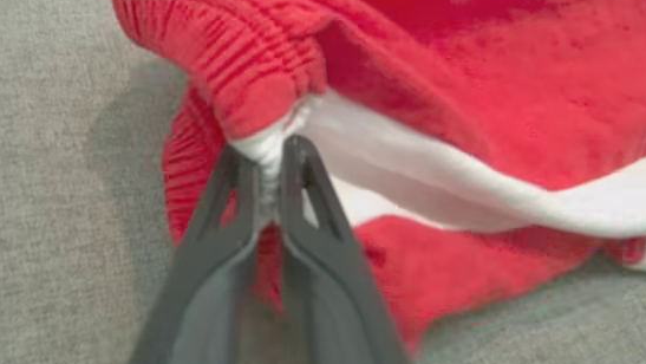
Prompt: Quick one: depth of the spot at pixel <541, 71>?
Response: Looks like 17.1 cm.

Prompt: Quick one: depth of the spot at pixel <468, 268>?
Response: Looks like 14.8 cm.

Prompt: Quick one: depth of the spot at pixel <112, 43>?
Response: Looks like 19.2 cm.

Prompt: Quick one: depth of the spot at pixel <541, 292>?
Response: Looks like 19.1 cm.

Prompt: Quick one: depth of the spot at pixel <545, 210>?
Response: Looks like 15.5 cm.

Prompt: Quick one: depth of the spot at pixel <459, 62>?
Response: Looks like 16.1 cm.

